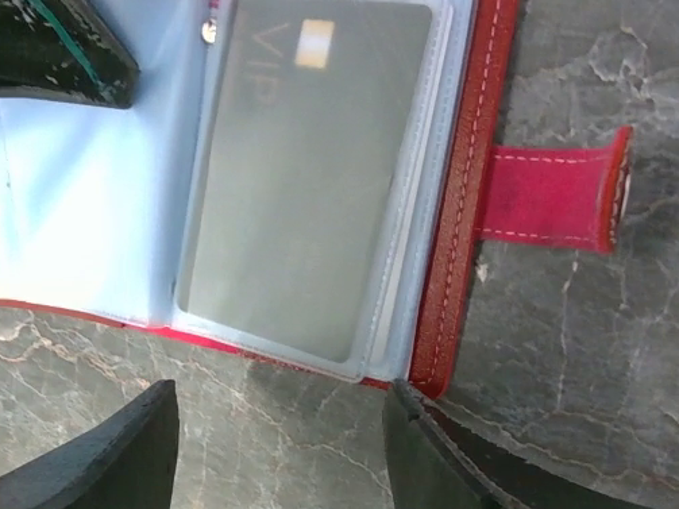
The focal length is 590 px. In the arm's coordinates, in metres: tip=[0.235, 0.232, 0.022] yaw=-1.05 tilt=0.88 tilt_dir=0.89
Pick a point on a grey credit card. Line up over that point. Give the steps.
Grey credit card: pixel (324, 54)
Where the gripper would land: (304, 381)
Gap right in the picture ≈ 0.009 m
Gap up in the picture ≈ 0.085 m
Picture right, in the arm's axes = (cos(yaw), sin(yaw)) = (cos(-1.05), sin(-1.05)) = (0.498, -0.867)
Picture up, in the arm's axes = (-sin(yaw), cos(yaw)) = (0.867, 0.498)
Move = gap right × picture right + gap up × picture up = 0.009 × (0.498, -0.867) + 0.085 × (0.867, 0.498) = (0.078, 0.035) m
Goal = tip + move = (0.235, 0.232) + (0.078, 0.035) = (0.313, 0.267) m
Length of the move = √(0.078² + 0.035²) = 0.085 m
Lined up before moving (within 0.02 m)? 0.085 ≥ 0.02, so no
